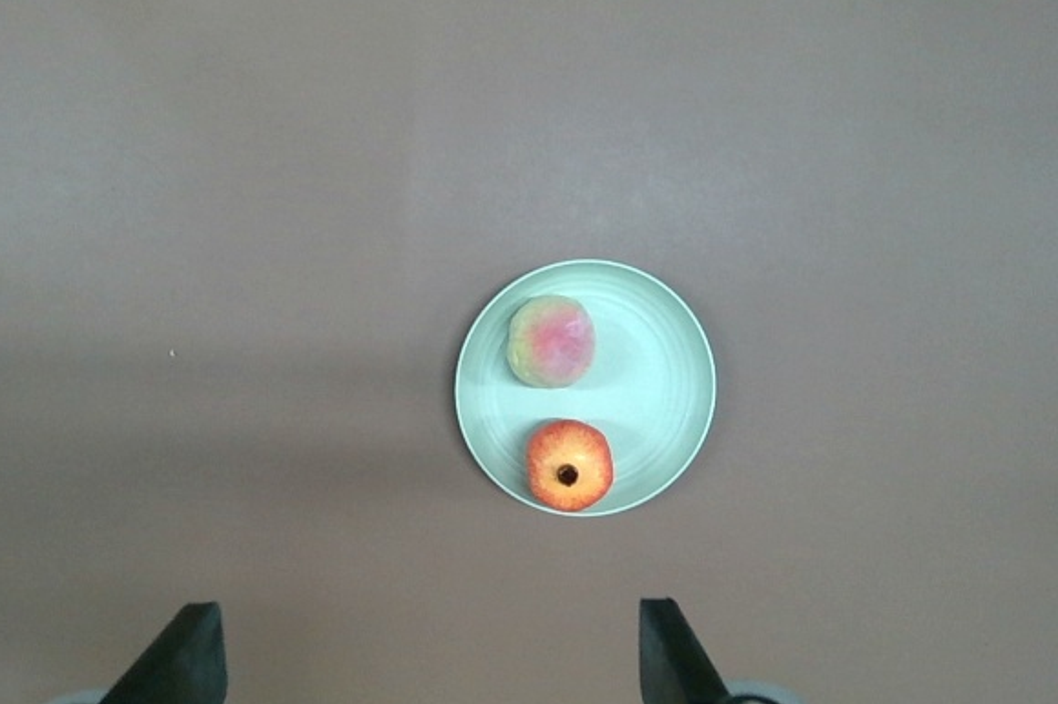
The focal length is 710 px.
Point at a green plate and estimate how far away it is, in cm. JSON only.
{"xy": [646, 391], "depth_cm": 62.4}
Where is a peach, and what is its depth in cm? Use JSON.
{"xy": [549, 336], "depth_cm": 55.5}
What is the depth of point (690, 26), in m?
0.589
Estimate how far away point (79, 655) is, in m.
0.670
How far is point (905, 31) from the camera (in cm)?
58.6
